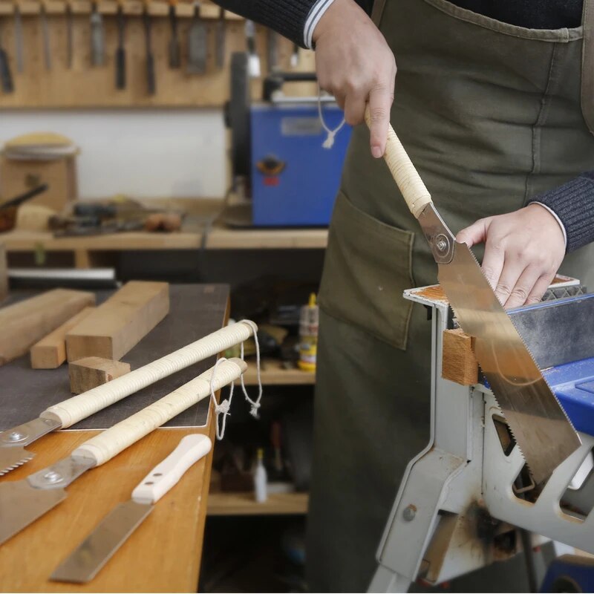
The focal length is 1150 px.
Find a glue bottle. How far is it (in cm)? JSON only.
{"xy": [309, 335], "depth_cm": 281.6}
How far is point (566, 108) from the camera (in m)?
1.843
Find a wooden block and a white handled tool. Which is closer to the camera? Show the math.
Wooden block: at (119, 321), depth ≈ 175.4 cm
White handled tool: at (130, 512), depth ≈ 128.8 cm
Compare the depths: 128.8 < 175.4
Closer to the camera: white handled tool
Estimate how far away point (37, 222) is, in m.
3.007
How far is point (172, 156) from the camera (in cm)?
348.1
